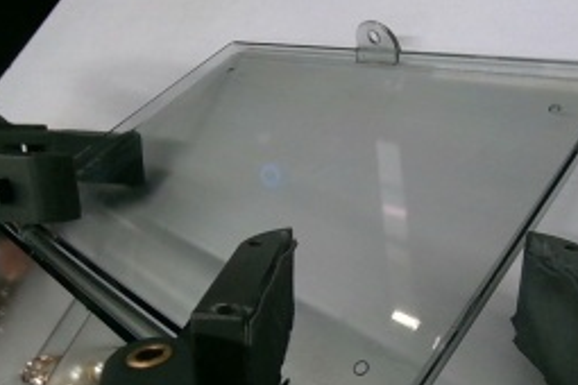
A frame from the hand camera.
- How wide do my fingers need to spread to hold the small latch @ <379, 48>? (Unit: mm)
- About 14 millimeters
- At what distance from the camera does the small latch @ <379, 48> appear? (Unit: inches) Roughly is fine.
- About 8 inches
